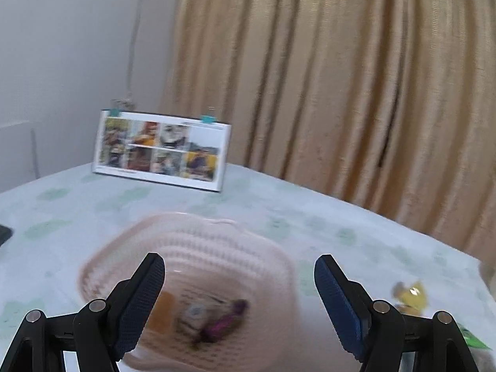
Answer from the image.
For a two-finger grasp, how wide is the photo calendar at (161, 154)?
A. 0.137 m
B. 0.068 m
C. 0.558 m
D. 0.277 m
A. 0.137 m
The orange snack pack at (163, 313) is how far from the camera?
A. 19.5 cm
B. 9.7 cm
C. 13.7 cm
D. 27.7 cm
A. 19.5 cm
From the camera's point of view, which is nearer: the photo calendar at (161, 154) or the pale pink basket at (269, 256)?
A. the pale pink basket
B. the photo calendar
A. the pale pink basket
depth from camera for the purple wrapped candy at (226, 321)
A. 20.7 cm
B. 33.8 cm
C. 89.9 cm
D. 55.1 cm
A. 20.7 cm
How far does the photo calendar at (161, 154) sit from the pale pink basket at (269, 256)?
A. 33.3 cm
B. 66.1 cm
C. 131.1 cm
A. 33.3 cm
